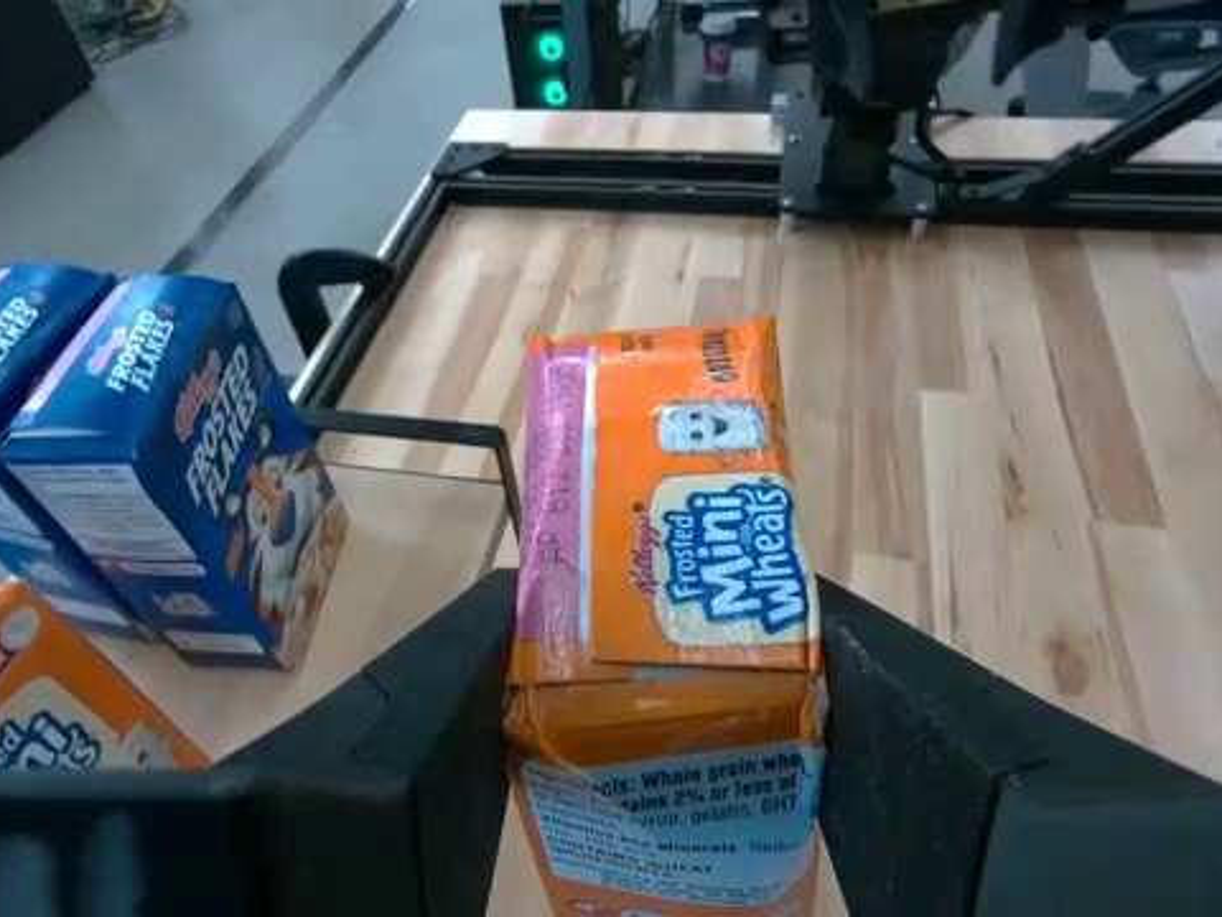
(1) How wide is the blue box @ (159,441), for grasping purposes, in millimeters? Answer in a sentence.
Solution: The real width of the blue box @ (159,441) is roughly 77 mm.
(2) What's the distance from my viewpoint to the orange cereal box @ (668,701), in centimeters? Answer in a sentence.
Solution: The distance from the camera to the orange cereal box @ (668,701) is 8.6 cm.
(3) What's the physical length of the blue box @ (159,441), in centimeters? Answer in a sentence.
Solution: The true length of the blue box @ (159,441), not its pixel size, is 12.3 cm.
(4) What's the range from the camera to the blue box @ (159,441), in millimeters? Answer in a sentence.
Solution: In camera coordinates, the blue box @ (159,441) has a depth of 220 mm.
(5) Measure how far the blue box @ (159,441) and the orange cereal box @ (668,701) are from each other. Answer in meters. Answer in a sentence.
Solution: Measured point to point, the blue box @ (159,441) and the orange cereal box @ (668,701) are 0.185 m apart.
